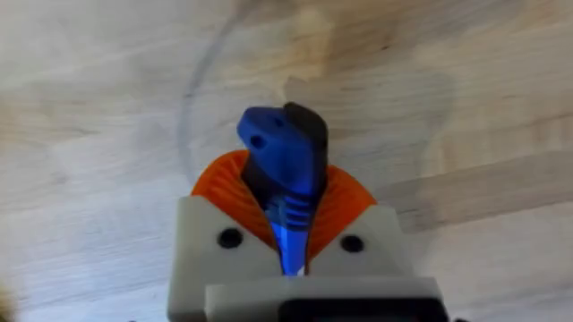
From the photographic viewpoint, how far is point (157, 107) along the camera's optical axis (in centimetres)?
24.6

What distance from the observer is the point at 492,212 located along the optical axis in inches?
10.60

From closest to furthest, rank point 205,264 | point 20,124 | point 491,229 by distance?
1. point 205,264
2. point 20,124
3. point 491,229

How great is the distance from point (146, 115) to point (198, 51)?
63mm

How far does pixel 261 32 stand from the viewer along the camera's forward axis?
9.09 inches

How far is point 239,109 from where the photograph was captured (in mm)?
246

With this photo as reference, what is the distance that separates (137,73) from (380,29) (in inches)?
7.01

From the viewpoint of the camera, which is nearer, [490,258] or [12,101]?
[12,101]

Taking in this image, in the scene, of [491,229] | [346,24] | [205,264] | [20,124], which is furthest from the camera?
[491,229]

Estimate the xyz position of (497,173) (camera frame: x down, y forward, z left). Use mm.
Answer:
(13, 260, -164)

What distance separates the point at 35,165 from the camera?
25.9 cm

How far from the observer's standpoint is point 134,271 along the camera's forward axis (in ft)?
0.929

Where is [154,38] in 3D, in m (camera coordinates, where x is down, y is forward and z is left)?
(-0.084, 0.232, 0.096)

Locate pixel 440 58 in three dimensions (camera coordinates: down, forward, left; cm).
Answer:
(-7.1, 23.6, -10.8)

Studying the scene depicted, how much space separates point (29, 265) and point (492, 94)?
0.402 meters

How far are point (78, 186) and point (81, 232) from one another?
41mm

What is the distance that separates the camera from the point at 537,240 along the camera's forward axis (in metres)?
0.275

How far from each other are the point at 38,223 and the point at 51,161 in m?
0.058

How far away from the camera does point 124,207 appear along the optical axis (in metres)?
0.268

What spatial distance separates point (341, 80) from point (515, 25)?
12.6 centimetres

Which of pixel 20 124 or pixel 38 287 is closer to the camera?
pixel 20 124

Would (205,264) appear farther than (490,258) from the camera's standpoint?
No

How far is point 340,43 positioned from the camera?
0.233 m
